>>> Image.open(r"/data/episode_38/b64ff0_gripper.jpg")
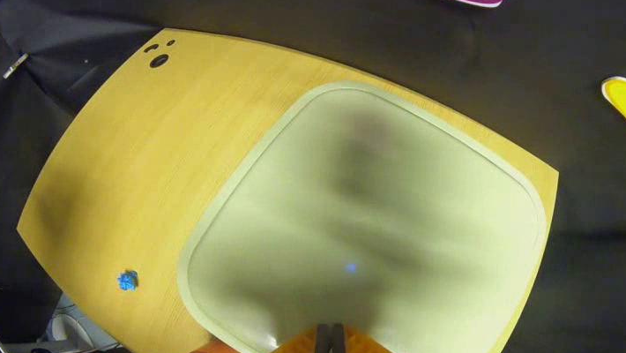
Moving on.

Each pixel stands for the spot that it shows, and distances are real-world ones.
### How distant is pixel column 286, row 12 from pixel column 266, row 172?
37.2 centimeters

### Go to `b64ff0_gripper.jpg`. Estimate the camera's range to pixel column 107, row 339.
35.2 centimeters

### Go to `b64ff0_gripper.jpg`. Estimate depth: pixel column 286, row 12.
39.9 centimeters

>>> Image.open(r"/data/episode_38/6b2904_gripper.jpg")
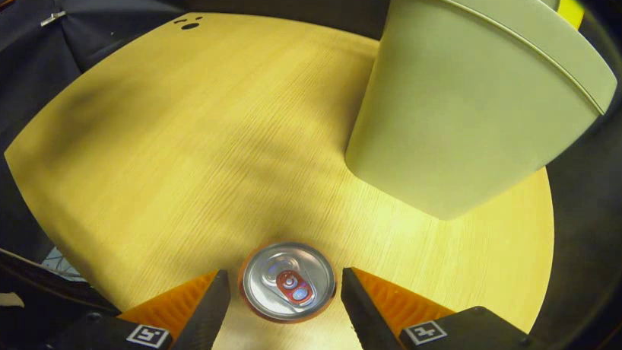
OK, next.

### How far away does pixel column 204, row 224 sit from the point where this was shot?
23.3 centimeters

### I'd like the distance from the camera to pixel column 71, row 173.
23.3 centimeters

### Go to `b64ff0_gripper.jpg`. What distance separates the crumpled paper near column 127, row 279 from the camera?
39.0 centimeters

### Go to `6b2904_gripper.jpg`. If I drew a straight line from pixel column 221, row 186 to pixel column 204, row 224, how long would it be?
5.3 centimeters

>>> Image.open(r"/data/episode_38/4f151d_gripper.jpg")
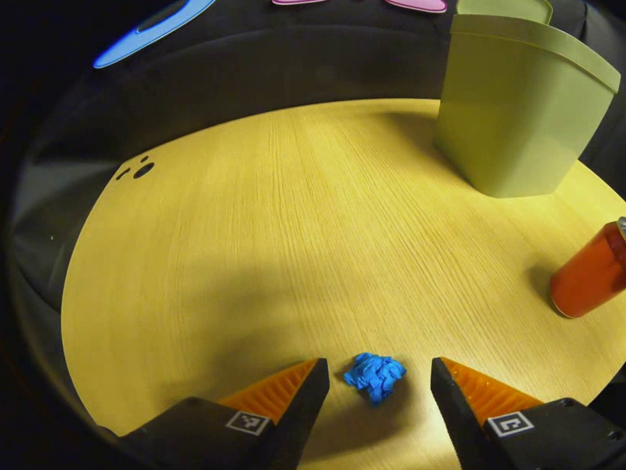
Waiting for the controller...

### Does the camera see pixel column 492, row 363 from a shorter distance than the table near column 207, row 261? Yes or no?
Yes

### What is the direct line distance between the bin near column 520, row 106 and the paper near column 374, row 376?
30.9 centimeters

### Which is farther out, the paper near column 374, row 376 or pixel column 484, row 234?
Pixel column 484, row 234

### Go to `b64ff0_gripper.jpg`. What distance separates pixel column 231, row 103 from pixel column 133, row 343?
55.0 centimeters

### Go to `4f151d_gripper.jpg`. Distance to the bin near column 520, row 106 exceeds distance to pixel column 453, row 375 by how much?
6.0 centimeters

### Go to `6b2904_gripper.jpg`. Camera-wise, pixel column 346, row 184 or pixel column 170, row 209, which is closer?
Pixel column 170, row 209

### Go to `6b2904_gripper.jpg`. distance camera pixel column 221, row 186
26.0 centimeters

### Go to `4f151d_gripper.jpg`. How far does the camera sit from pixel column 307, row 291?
19.4 centimeters

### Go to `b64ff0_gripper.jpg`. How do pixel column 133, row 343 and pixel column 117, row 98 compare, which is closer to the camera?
Pixel column 133, row 343

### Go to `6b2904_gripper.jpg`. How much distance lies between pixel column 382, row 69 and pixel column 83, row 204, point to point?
37.9 centimeters

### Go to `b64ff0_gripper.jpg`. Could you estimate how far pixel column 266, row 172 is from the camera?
19.2 centimeters

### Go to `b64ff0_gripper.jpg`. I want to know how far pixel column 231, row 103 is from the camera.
52.9 centimeters

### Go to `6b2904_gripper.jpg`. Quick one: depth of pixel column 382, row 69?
17.0 centimeters

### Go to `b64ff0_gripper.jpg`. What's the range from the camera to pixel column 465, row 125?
48.2 centimeters

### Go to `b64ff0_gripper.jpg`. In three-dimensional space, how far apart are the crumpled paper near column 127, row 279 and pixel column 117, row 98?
48.7 centimeters

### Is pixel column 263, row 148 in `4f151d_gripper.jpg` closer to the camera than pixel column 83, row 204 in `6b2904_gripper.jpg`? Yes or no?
No

